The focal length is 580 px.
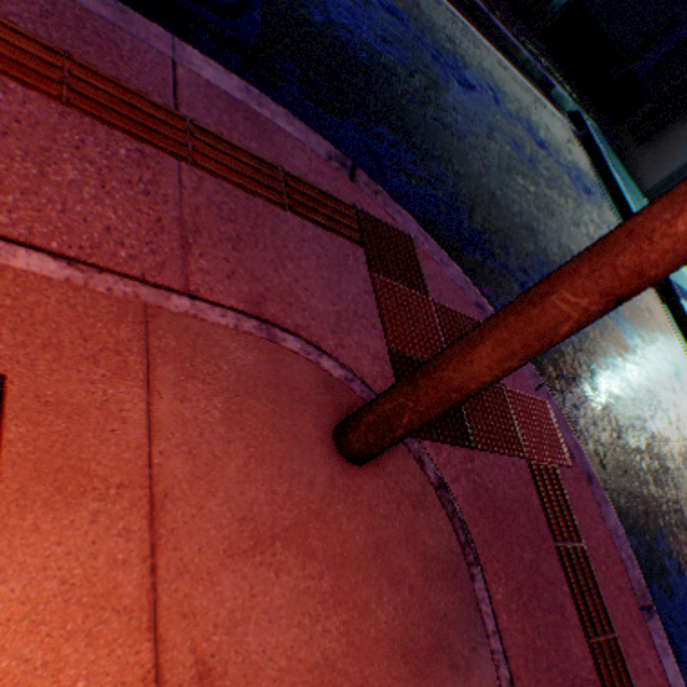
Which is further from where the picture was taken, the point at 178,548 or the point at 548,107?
the point at 548,107

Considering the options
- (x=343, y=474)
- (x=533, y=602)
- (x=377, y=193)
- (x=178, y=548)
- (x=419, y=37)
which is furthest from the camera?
(x=419, y=37)

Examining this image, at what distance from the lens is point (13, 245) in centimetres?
196

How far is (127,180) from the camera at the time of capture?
243 centimetres

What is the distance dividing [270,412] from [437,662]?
1136 millimetres

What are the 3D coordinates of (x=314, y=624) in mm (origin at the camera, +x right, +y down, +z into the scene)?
(-89, 922, 1847)

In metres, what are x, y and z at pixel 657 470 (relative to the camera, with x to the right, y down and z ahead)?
(2.98, 1.20, 5.10)

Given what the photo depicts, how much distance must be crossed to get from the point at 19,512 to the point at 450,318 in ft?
8.33

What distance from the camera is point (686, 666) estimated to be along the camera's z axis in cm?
359

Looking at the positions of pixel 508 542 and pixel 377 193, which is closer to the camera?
pixel 508 542

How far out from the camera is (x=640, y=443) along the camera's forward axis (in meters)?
5.18

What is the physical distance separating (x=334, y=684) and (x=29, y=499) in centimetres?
104

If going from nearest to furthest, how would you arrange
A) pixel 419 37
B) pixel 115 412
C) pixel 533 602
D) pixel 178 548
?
pixel 178 548, pixel 115 412, pixel 533 602, pixel 419 37

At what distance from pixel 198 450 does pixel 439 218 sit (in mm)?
3379

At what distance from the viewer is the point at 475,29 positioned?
9577mm

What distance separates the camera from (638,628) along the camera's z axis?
3.06 meters

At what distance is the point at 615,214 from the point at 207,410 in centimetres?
978

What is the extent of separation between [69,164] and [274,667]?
73.5 inches

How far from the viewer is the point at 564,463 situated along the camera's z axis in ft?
11.5

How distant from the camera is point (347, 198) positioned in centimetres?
348

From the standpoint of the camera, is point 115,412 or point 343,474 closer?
point 115,412

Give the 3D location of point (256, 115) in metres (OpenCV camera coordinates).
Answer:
(-0.44, -1.21, 3.31)

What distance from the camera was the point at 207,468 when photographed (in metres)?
1.93
